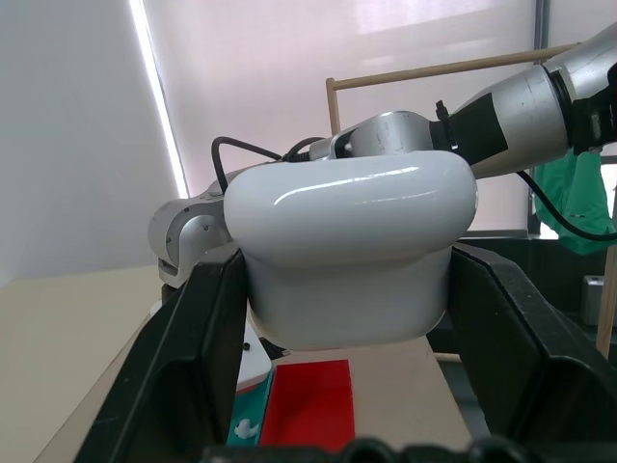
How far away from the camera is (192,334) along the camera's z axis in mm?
63

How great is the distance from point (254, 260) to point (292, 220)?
19 millimetres

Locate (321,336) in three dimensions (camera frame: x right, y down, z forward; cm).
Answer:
(0.3, 2.6, 9.4)

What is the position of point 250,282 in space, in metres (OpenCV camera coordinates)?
(-0.015, 0.012, 0.095)

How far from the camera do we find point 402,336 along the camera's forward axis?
0.095 metres

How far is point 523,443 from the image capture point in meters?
0.066

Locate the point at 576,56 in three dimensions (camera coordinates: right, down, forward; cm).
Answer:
(17.5, -11.6, 24.5)

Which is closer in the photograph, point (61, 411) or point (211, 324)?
point (211, 324)

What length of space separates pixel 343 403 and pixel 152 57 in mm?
1167

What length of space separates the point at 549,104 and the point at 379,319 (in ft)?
0.771

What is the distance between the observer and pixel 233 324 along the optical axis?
0.269 ft

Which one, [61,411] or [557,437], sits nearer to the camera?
[557,437]

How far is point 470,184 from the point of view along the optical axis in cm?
7.7

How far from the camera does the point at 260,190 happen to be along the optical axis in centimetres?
7.8

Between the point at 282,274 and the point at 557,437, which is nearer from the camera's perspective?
the point at 557,437

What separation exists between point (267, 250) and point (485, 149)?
243 mm

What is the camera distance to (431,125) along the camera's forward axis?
0.948 ft

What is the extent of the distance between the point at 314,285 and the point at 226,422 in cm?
3.4

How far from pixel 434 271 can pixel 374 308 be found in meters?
0.016

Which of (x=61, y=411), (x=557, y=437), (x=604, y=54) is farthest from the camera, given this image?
(x=61, y=411)

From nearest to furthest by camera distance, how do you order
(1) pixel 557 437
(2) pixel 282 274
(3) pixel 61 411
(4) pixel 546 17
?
(1) pixel 557 437
(2) pixel 282 274
(3) pixel 61 411
(4) pixel 546 17

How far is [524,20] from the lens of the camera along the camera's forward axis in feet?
3.192

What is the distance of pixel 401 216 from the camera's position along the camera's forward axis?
0.242ft
